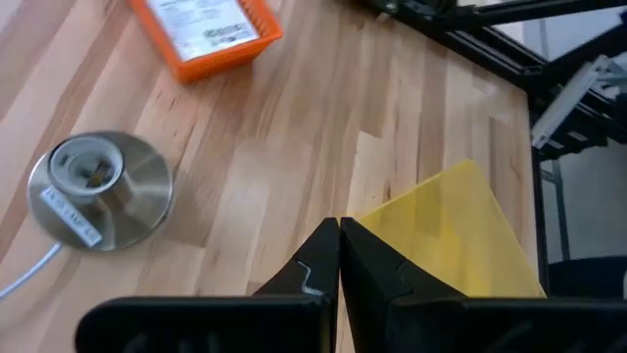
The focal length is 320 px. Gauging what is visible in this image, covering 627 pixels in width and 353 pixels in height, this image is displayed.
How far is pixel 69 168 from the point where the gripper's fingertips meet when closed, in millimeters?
187

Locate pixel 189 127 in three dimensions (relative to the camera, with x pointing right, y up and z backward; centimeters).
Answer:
(-12.2, 5.0, -30.7)

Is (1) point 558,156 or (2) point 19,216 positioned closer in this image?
(2) point 19,216

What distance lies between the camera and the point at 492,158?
0.477 metres

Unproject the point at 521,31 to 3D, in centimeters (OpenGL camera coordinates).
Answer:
(37.9, 27.1, -57.6)

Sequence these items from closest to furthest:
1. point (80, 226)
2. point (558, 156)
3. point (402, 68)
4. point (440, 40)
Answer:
point (80, 226) → point (402, 68) → point (440, 40) → point (558, 156)

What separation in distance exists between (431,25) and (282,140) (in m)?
0.312

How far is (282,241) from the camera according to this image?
31.5 centimetres

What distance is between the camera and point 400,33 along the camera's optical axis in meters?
0.467

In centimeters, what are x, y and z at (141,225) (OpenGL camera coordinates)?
(-14.1, -3.7, -25.5)

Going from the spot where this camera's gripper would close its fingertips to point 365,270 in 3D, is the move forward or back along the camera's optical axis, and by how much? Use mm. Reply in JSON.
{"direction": "back", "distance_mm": 40}

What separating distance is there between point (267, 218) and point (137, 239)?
115 mm

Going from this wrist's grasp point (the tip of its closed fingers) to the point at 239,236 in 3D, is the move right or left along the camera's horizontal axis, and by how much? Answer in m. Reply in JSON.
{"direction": "left", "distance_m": 0.082}

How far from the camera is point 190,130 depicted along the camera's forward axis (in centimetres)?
30.7

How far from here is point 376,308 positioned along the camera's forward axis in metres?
0.064

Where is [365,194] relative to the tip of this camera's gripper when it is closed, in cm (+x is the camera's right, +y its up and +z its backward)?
(4.8, 0.1, -25.9)

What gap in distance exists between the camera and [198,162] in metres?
0.302

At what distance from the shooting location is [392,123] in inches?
16.30

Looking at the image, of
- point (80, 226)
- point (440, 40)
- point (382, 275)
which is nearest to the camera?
point (382, 275)

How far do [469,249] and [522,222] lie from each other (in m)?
0.130

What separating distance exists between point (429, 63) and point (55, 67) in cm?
45.4

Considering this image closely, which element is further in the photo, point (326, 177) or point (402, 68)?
point (402, 68)

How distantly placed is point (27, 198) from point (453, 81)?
52.3 centimetres

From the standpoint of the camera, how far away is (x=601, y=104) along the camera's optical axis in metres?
0.620

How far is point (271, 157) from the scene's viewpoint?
334 mm

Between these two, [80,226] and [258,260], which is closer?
[80,226]

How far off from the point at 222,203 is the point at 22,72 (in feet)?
0.648
